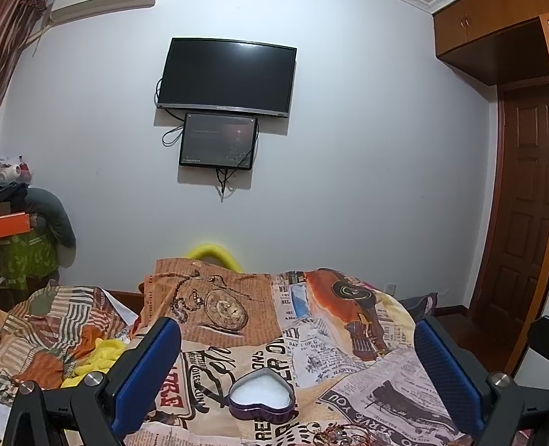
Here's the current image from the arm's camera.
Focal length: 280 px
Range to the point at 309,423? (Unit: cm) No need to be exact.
~31 cm
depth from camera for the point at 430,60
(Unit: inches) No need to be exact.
~63 in
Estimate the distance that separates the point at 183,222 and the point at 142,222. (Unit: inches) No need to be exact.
~10 in
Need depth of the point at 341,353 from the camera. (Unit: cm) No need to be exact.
~52 cm
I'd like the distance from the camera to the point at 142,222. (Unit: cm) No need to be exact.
~150 cm
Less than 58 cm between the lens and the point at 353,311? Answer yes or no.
no
